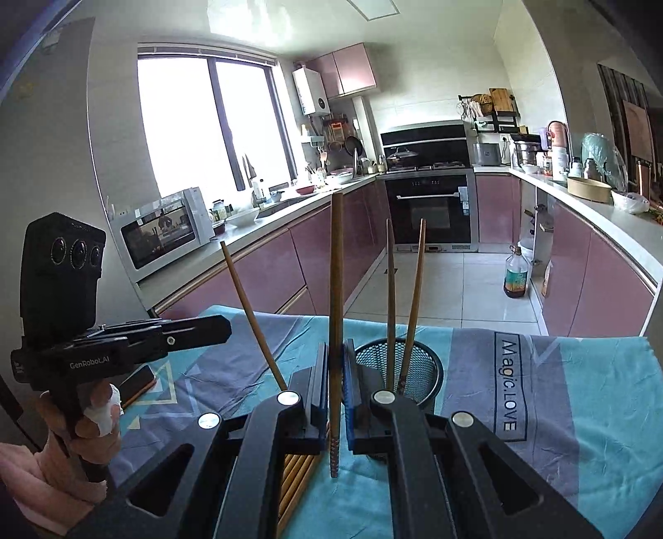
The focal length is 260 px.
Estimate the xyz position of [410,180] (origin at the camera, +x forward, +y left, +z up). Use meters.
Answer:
(2.050, -0.683, 0.944)

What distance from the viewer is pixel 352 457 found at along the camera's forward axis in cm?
21.8

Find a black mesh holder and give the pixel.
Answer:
[400, 369]

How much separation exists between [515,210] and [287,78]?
2420 millimetres

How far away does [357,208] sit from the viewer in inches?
74.76

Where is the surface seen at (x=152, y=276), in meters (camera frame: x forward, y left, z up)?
(0.761, 0.659, 0.037)

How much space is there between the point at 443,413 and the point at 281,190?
2093 mm

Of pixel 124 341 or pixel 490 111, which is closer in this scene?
pixel 124 341

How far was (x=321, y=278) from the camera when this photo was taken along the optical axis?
4.718 feet

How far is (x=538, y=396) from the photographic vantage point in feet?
0.65

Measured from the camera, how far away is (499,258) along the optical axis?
1908 millimetres

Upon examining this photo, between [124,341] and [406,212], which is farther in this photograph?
[406,212]

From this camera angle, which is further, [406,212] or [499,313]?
[406,212]

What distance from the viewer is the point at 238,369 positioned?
14.82 inches

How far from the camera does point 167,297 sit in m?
0.66

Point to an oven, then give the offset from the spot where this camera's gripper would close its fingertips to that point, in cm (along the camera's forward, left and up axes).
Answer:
[431, 207], offset (197.3, -88.4, 74.9)

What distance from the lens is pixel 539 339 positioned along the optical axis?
261 mm

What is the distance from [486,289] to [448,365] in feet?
5.31

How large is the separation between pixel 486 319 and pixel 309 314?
3.453 feet

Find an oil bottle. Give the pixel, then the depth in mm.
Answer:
(516, 274), 1343 mm
